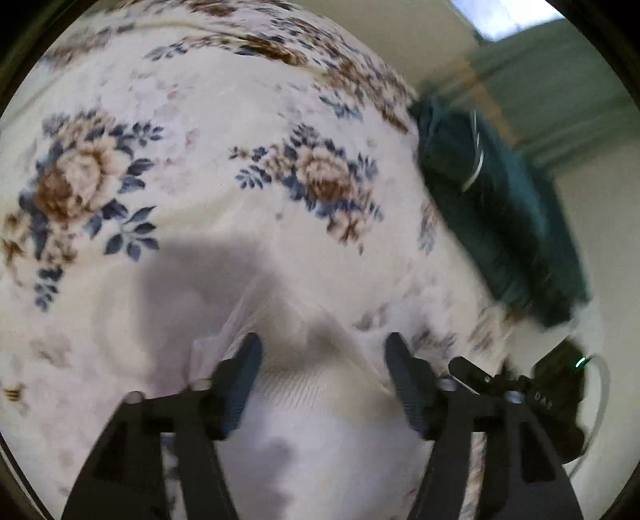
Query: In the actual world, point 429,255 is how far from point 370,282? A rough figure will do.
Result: ~18cm
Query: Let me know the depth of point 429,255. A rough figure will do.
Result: ~42cm
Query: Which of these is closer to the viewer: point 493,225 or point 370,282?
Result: point 370,282
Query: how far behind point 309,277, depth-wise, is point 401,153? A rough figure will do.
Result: ~22cm
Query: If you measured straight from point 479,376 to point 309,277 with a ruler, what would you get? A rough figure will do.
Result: ~22cm
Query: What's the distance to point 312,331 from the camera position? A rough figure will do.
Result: ~23cm
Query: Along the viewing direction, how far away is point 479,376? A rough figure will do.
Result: ~20cm
